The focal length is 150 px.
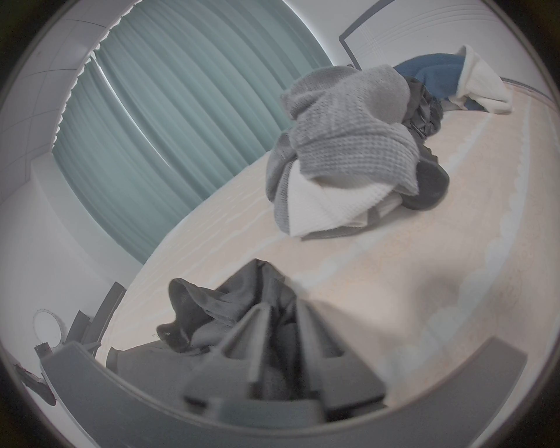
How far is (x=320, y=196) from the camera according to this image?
0.379 feet

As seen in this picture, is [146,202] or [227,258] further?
[146,202]

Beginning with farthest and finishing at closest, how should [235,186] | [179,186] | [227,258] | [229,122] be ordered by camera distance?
[179,186], [229,122], [235,186], [227,258]

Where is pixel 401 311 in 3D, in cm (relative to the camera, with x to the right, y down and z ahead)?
(6.6, 4.7, 6.1)

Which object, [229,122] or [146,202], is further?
[146,202]

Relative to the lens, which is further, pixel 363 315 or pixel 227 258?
pixel 227 258

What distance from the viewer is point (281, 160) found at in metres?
0.192

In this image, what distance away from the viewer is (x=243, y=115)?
3.439ft

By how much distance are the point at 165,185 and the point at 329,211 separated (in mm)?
1690

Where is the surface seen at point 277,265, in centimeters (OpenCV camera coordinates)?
(-0.2, 4.0, 14.4)

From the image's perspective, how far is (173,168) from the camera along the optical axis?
1.190m

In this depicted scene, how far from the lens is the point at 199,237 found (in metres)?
0.390

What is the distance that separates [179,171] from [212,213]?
42.45 inches

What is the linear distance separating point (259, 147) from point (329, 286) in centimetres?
131.4

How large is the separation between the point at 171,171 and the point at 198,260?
1.395 m

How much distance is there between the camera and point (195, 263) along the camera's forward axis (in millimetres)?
272

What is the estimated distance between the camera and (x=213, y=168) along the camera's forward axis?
48.75 inches

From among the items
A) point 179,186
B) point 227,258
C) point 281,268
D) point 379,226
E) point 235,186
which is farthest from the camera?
point 179,186

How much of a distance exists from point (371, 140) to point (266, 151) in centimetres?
130.2

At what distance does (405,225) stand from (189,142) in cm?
150.3

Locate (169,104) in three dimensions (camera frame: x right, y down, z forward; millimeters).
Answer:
(-929, -1005, 884)

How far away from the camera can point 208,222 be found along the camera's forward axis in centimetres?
44.3

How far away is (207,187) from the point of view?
1.322 meters
